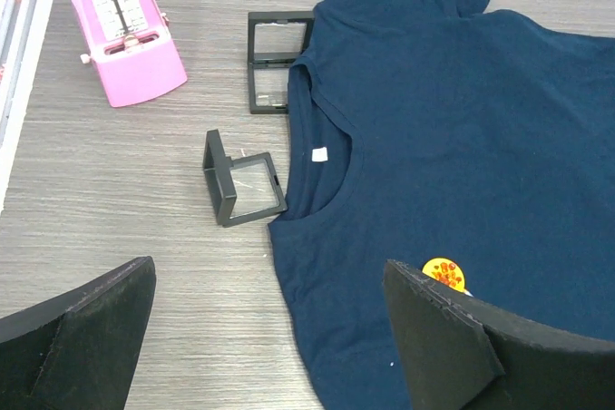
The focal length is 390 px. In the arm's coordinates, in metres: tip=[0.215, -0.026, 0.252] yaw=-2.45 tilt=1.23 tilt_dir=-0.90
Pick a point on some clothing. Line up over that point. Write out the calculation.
Clothing: pixel (479, 115)
Going straight down, the gripper lands at: (252, 325)
Offset right in the image ≈ 0.268 m
Offset up in the image ≈ 0.244 m
Image right, in the arm's axes = (cos(yaw), sin(yaw)) = (cos(-2.45), sin(-2.45)) = (-0.770, -0.638)
Image up, in the arm's axes = (-sin(yaw), cos(yaw)) = (0.638, -0.770)
Move = offset right · image right + offset up · image up = 0.268 · (-0.770, -0.638) + 0.244 · (0.638, -0.770) = (-0.051, -0.359) m
New position = tip + move = (0.215, -0.026) + (-0.051, -0.359) = (0.164, -0.385) m
Distance to move = √((-0.051)² + (-0.359)²) = 0.363 m
Lined up before moving (within 0.02 m)? 0.363 ≥ 0.02, so no
